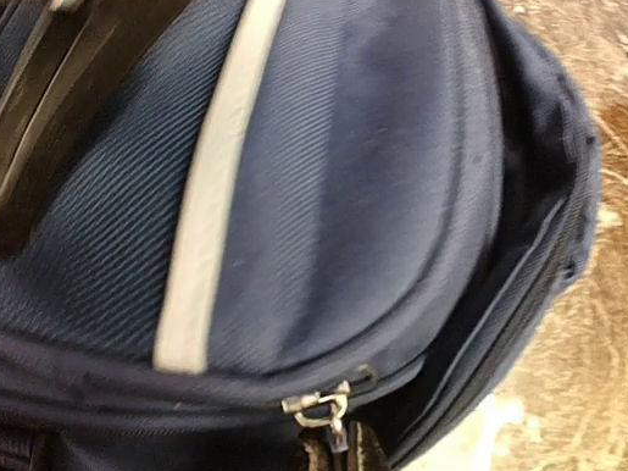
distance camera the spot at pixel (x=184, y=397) 3.5 in
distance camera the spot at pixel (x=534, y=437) 6.0 in
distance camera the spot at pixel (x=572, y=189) 4.5 in
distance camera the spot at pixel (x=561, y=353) 6.5 in
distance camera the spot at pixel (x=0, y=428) 4.0 in
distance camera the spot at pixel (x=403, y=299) 4.0 in
